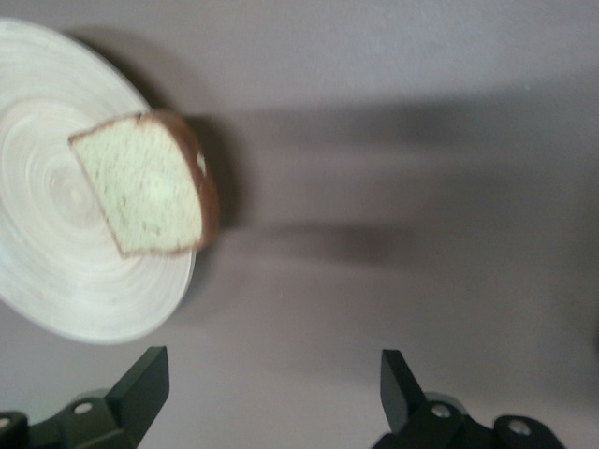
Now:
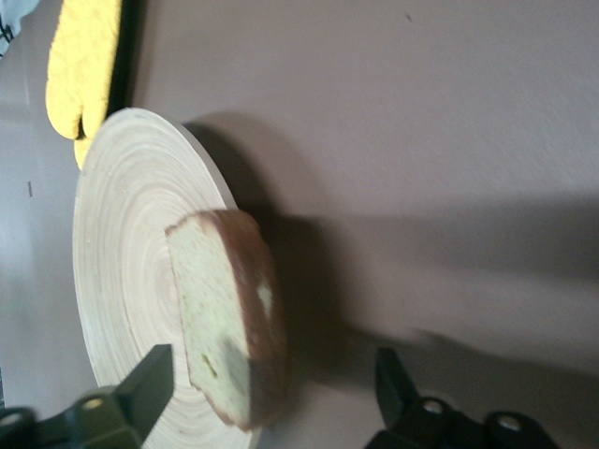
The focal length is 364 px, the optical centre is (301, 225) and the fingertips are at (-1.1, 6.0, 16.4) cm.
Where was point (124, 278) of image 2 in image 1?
[4, 195]
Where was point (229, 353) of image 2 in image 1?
[177, 205]
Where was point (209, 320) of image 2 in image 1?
[150, 193]
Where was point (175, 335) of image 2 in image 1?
[86, 231]
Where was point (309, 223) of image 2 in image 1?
[201, 119]
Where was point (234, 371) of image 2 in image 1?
[185, 214]
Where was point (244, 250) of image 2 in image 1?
[182, 135]
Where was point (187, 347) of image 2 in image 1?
[115, 229]
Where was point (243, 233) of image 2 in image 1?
[177, 124]
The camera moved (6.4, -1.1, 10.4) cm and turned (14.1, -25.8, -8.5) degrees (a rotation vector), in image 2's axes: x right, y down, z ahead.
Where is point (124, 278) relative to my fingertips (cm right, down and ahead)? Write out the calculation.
Same point in image 1: (4, 195)
Lens distortion: small
With the camera's turn undone = (4, 195) rotated by (-14.1, 25.8, 8.5) degrees = (214, 259)
Parallax in x = 214 − 124 = 90 px
Pixels from centre = 214 − 301 = -87 px
Depth = (focal length × move right − pixels from centre × move ahead) / parallax = (364 × 6.4 − (-87) × 10.4) / 90 = (2329.6 − (-904.8)) / 90 = 3234.4 / 90 = 35.9 cm
Right of the camera ≈ -17.7 cm
Down from the camera ≈ 5.2 cm
Offset = (right, down, depth) − fingertips = (-17.7, 5.2, 35.9) − (-1.1, 6.0, 16.4) = (-16.6, -0.8, 19.5) cm
Would closing now pinch that exact spot? no
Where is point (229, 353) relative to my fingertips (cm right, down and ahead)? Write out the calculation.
Same point in image 1: (177, 205)
Lens distortion: small
With the camera's turn undone = (177, 205) rotated by (-14.1, 25.8, 8.5) degrees = (343, 290)
Parallax in x = 343 − 229 = 114 px
Pixels from centre = 343 − 301 = 42 px
Depth = (focal length × move right − pixels from centre × move ahead) / parallax = (364 × 6.4 − 42 × 10.4) / 114 = (2329.6 − 436.8) / 114 = 1892.8 / 114 = 16.6 cm
Right of the camera = (x − centre x) × depth / focal length = (229 − 301) × 16.6 / 364 = -3.3 cm
Down from the camera = (y − centre y) × depth / focal length = (353 − 225) × 16.6 / 364 = 5.8 cm
Offset = (right, down, depth) − fingertips = (-3.3, 5.8, 16.6) − (-1.1, 6.0, 16.4) = (-2.2, -0.2, 0.2) cm
Would closing now pinch that exact spot? maybe
